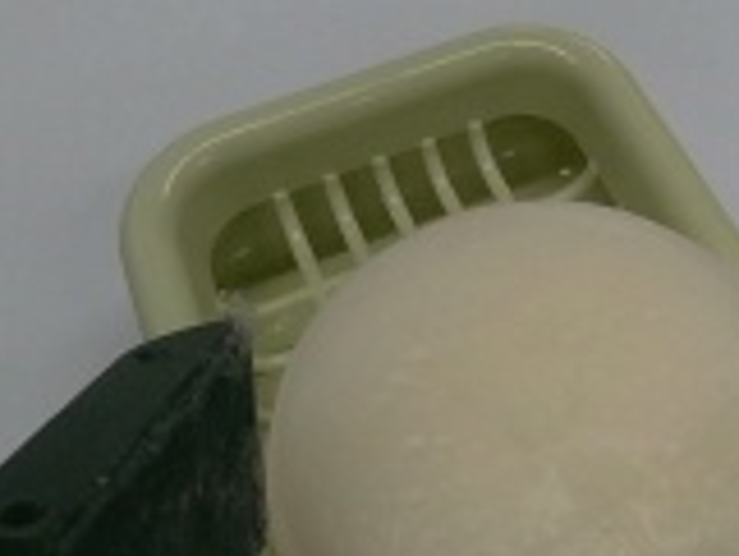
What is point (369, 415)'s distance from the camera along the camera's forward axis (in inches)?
4.60

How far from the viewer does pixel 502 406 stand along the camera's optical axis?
0.114 metres

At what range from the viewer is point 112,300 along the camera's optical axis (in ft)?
0.627

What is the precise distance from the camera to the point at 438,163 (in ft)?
0.570

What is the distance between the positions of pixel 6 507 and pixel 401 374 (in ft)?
0.181

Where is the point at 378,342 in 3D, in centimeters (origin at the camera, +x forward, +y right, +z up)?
(12.1, 0.1, -0.8)

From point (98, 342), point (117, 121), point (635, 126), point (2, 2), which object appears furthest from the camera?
point (2, 2)

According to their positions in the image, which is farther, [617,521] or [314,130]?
[314,130]

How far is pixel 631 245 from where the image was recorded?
0.403 ft

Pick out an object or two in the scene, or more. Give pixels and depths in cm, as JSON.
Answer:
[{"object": "soap", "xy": [548, 470], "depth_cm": 11.0}]

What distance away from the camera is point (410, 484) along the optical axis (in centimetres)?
11.2

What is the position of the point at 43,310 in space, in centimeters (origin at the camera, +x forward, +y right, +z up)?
(19.2, -5.8, -0.6)

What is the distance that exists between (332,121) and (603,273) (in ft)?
0.205

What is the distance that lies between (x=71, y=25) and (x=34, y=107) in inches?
0.88

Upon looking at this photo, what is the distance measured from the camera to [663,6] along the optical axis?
8.25 inches

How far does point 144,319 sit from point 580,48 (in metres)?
0.082

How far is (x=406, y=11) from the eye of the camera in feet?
0.715

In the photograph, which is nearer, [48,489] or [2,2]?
[48,489]
